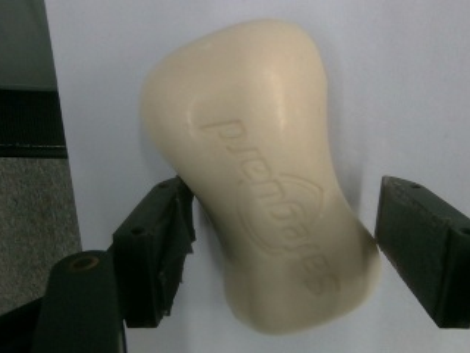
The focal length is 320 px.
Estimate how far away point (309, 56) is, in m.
0.092
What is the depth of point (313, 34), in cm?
10.3
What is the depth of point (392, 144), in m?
0.116
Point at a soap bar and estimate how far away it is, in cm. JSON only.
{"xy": [235, 91], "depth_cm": 8.6}
